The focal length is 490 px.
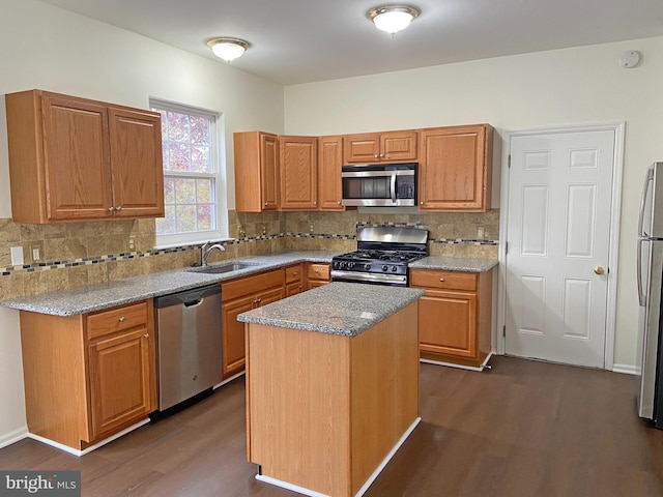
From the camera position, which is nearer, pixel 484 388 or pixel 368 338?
pixel 368 338

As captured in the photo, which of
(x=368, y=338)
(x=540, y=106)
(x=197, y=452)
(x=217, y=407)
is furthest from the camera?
(x=540, y=106)

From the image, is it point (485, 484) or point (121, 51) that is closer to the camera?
point (485, 484)

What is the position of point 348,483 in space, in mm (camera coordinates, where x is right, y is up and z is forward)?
(80, -1096, 2311)

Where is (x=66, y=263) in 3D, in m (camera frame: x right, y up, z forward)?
(-1.74, -0.10, 3.25)

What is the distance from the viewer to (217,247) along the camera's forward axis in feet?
14.4

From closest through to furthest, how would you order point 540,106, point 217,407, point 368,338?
1. point 368,338
2. point 217,407
3. point 540,106

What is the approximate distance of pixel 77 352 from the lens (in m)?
2.75

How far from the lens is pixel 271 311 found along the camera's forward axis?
8.30 ft

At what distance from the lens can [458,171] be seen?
14.1 ft

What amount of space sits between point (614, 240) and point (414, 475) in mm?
2680

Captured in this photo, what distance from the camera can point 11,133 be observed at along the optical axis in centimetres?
290

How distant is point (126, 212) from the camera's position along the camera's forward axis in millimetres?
3311

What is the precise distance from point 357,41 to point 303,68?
38.3 inches

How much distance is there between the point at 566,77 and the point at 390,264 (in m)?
2.14

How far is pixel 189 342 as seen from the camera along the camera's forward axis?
3.44 m

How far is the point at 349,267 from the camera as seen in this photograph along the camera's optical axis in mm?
4516

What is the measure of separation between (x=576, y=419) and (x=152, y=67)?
3967 mm

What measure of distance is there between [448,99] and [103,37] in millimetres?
2934

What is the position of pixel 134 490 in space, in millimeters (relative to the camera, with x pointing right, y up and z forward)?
(-989, -1213, 2480)

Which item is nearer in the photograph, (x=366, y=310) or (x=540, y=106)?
(x=366, y=310)

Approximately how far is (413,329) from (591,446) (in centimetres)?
122

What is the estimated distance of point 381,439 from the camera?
2.65m
